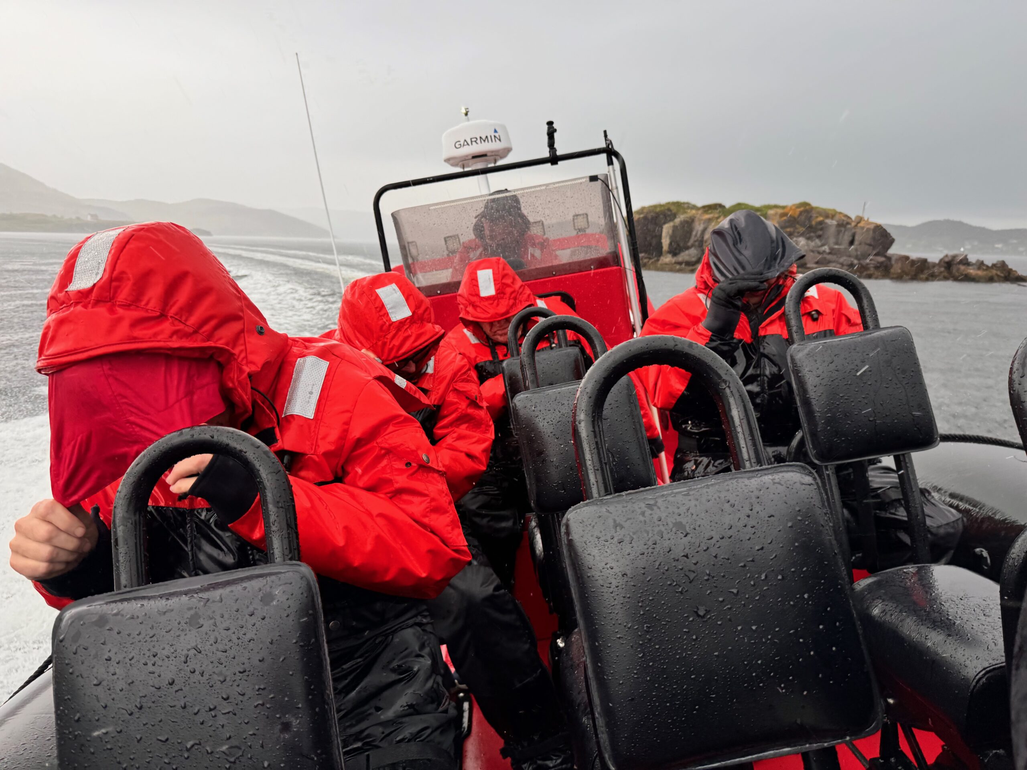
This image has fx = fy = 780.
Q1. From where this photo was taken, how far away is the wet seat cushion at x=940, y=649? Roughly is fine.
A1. About 1.4 m

